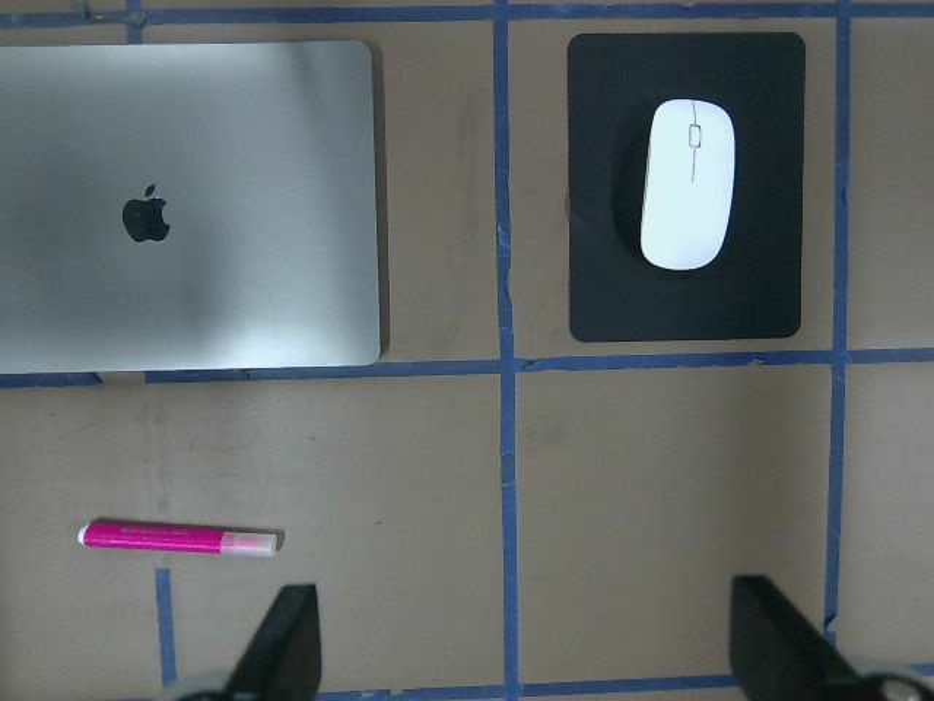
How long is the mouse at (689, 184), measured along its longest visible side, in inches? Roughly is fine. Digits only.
4

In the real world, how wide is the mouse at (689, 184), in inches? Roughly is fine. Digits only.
2

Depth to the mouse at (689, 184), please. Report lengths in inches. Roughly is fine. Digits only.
18

